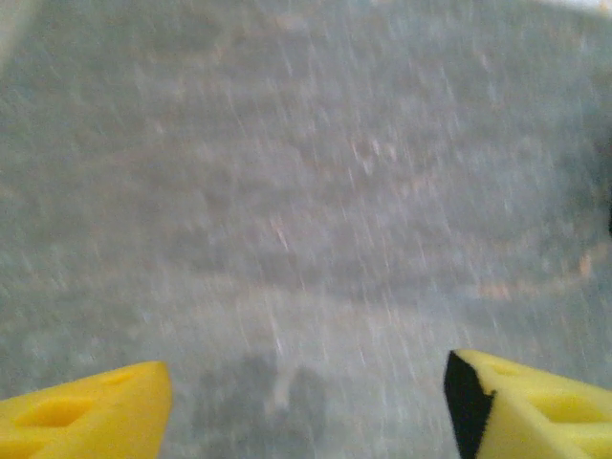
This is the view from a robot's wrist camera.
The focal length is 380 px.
Operator: So which is further, point x=150, y=376 or point x=111, y=139?
Robot: Point x=111, y=139
Operator: So which is further, point x=192, y=226 or point x=303, y=94?
Robot: Point x=303, y=94
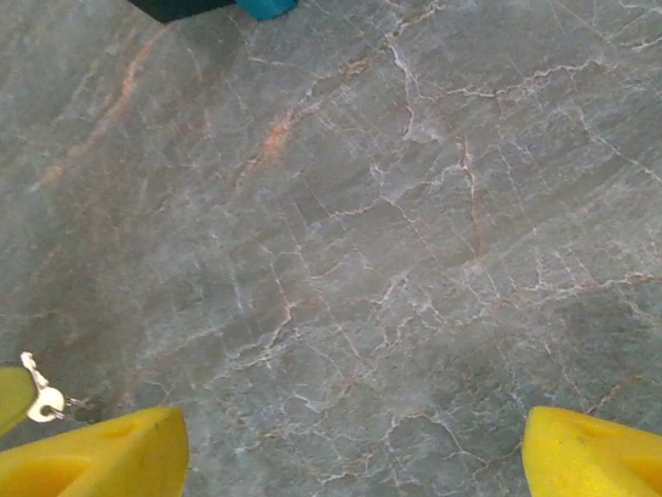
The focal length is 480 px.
Operator: So which is further, point x=280, y=20 or point x=89, y=283?
Robot: Point x=89, y=283
Operator: So which is further, point x=473, y=332 or point x=581, y=462?
Robot: Point x=473, y=332
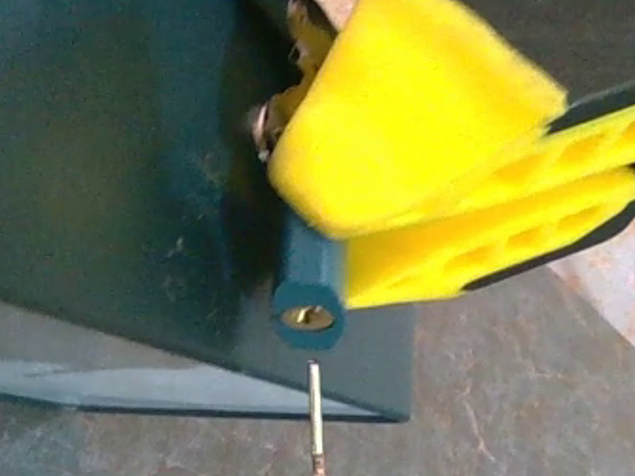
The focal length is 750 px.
Operator: So which is further, point x=126, y=414 or point x=486, y=48?
Robot: Point x=126, y=414
Operator: So which is further, point x=453, y=274 or point x=459, y=154?
Robot: Point x=453, y=274
